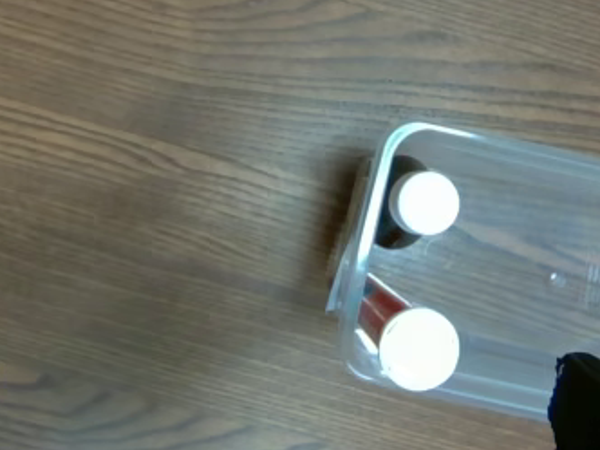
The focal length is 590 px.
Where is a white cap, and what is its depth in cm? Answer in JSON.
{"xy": [418, 346], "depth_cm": 24.4}
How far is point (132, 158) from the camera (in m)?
0.380
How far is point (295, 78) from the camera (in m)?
0.389
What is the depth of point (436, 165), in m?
0.394
